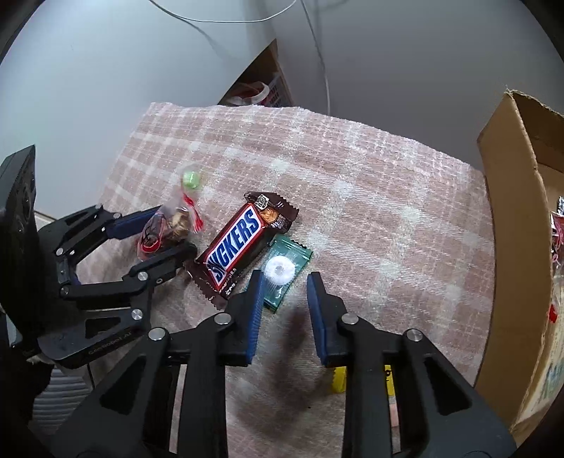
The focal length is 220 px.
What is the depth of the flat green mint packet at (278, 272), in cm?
13.2
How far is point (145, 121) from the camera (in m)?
0.24
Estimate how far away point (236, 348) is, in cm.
6.4
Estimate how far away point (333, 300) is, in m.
0.09
